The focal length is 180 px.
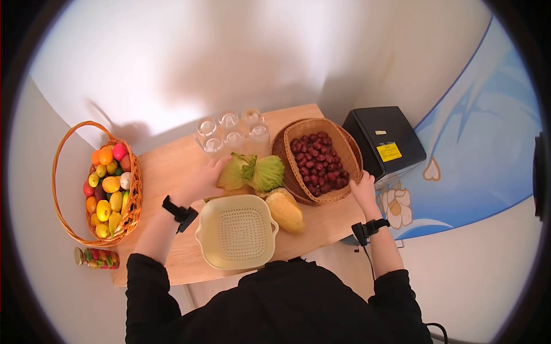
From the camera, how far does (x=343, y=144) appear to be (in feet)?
2.006

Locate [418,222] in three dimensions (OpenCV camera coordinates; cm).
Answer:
(78.8, 25.9, 72.8)

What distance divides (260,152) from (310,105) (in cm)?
40.0

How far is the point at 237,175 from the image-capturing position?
1.546 ft

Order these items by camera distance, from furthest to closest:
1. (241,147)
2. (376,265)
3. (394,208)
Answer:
(394,208) → (241,147) → (376,265)

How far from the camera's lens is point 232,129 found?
0.537m

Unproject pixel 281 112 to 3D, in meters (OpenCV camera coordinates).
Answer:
(0.017, -0.291, 0.762)

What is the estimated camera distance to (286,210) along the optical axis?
1.685 feet

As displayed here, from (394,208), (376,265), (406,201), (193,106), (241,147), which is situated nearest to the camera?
(376,265)

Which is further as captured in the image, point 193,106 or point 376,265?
point 193,106

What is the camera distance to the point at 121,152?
497 mm

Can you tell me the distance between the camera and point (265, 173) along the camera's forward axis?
1.681 ft

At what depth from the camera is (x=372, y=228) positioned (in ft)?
1.279

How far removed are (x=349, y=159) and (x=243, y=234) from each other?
45.1 centimetres

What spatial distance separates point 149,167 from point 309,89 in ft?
2.848

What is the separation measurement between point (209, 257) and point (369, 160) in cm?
64.2

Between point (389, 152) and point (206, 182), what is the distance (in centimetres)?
60.4

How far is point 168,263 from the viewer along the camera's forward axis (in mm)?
507

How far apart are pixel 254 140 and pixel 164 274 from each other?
445mm

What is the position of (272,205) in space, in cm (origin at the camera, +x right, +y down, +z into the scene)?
(-1.7, 8.8, 52.5)

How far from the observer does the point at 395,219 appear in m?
0.925
